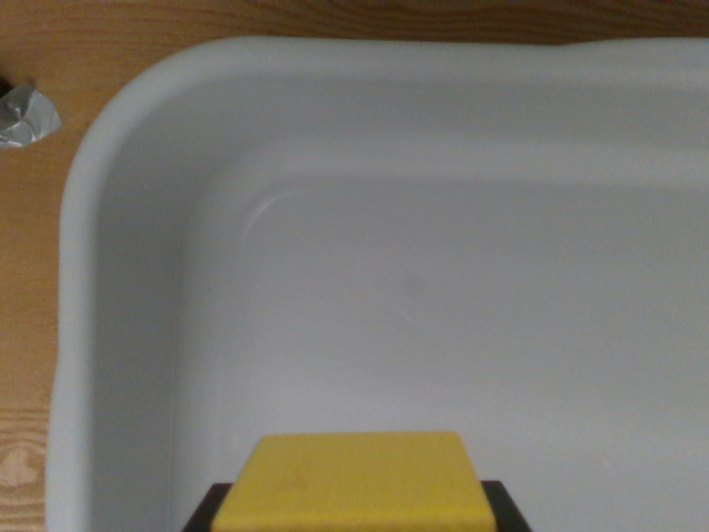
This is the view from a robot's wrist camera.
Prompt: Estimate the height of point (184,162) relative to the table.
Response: approximately 59 mm

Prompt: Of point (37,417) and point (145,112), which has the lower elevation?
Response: point (37,417)

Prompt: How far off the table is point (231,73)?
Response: approximately 119 mm

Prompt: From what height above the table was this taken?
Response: approximately 438 mm

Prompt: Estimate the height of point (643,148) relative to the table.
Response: approximately 18 mm

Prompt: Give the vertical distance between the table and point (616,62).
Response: approximately 125 mm

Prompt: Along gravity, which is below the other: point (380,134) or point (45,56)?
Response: point (45,56)

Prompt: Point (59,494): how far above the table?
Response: approximately 121 mm

